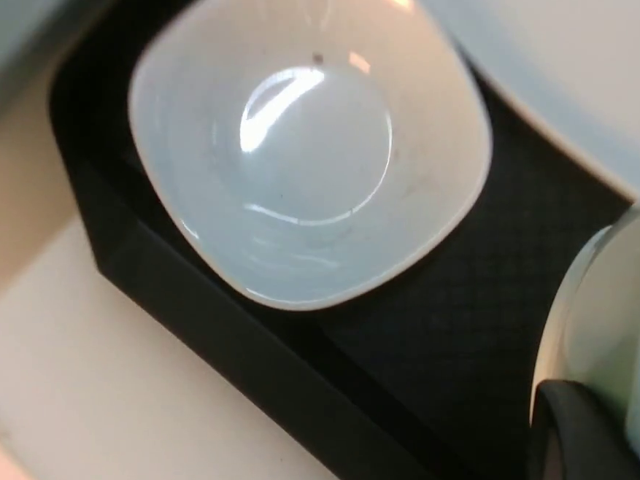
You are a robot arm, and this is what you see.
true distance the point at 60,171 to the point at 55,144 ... 0.011 metres
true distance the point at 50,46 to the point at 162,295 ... 0.107 metres
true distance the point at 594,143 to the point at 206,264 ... 0.162 metres
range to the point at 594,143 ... 0.265 metres
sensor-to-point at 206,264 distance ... 0.250 metres
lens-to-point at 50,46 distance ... 0.264 metres
